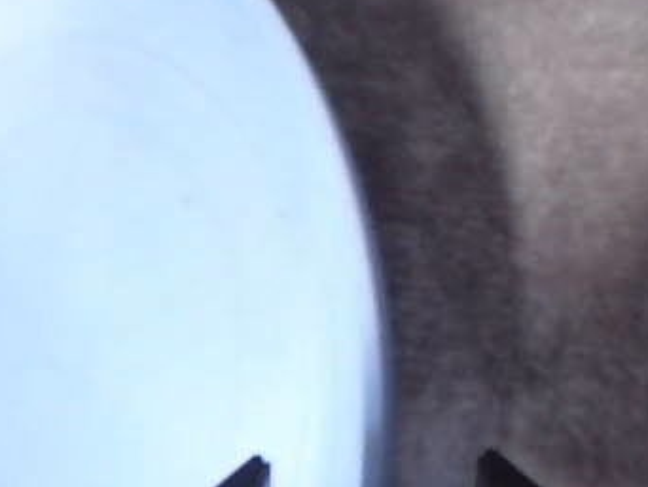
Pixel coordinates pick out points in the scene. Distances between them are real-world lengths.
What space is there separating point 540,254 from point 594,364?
1.8 centimetres

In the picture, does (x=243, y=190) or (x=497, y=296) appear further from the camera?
(x=243, y=190)

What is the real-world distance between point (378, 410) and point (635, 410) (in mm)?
43

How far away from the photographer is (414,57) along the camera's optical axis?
0.473 ft

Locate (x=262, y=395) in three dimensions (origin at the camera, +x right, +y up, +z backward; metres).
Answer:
(-0.011, -0.028, -0.158)

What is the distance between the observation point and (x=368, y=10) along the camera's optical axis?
150mm

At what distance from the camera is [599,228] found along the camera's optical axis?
125mm

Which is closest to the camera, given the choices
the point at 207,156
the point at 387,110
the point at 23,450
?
the point at 387,110

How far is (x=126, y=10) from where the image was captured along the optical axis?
17.7 cm

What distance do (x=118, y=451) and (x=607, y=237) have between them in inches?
4.32

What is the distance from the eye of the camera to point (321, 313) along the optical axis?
0.150m

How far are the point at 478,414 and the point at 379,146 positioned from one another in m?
0.048

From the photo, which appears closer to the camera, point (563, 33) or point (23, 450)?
point (563, 33)

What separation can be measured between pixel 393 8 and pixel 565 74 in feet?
0.111

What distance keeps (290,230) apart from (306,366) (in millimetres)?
25

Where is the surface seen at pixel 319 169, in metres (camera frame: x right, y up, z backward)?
(-0.001, 0.013, -0.150)

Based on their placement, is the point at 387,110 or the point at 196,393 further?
the point at 196,393

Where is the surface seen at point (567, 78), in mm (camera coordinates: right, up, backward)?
(37, 25, -129)

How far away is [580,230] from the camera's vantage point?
0.414 feet

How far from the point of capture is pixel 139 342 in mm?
177

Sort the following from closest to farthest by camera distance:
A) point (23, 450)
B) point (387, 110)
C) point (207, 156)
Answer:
1. point (387, 110)
2. point (207, 156)
3. point (23, 450)

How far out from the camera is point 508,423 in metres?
0.132

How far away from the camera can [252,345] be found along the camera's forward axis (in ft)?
0.523
